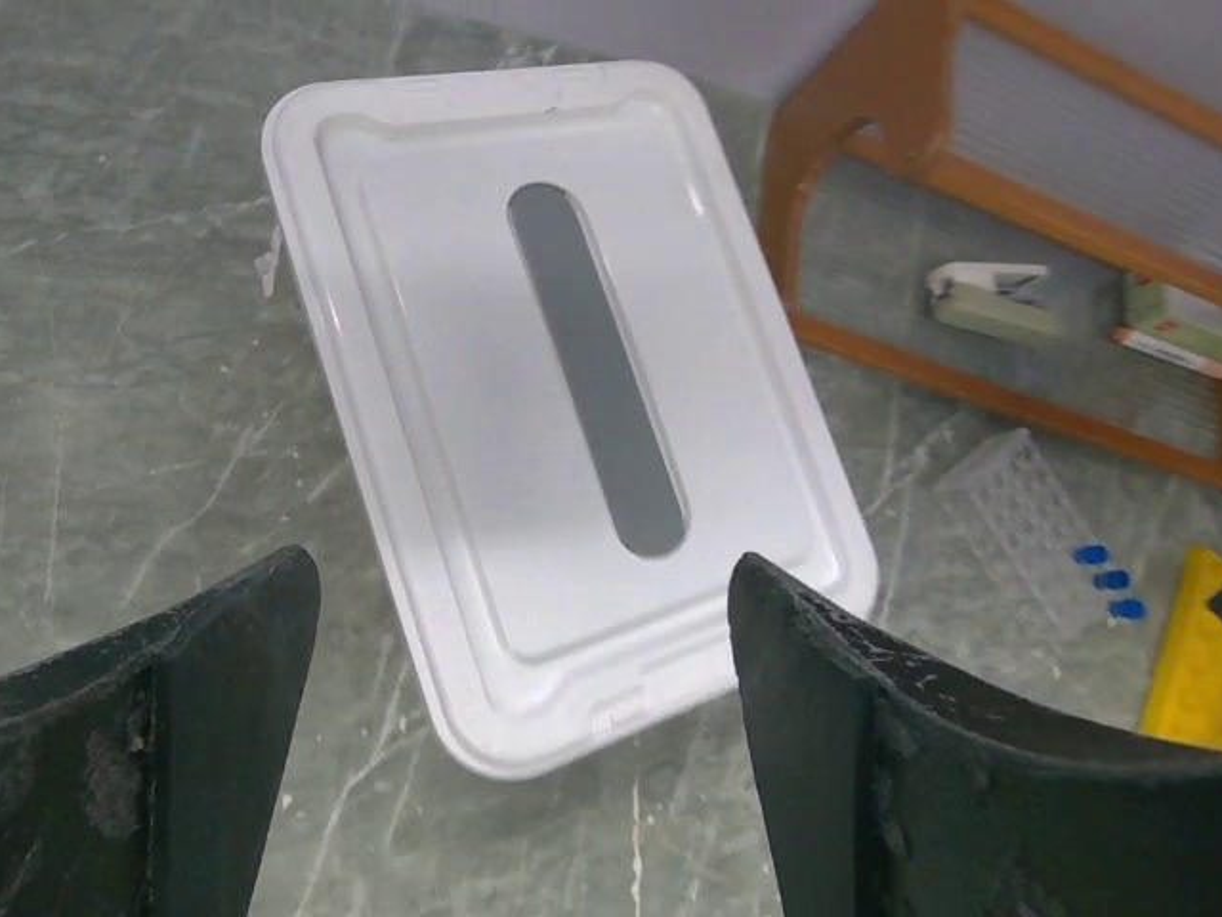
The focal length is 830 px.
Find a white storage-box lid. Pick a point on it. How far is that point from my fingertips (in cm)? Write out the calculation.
Where the fingertips would meet: pixel (521, 560), depth ≈ 14.9 cm
White storage-box lid: pixel (577, 405), depth ≈ 34.1 cm
Ahead = object depth - fingertip depth = 34.1 - 14.9 = 19.2 cm
Right of the fingertips ≈ 1.5 cm
Down from the fingertips ≈ -4.1 cm
Straight-line distance = sqrt(ahead^2 + right^2 + down^2) = sqrt(19.2^2 + 1.5^2 + (-4.1)^2) = 19.7 cm
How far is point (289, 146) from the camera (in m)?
0.33
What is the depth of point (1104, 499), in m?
0.66
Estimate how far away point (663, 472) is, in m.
0.35
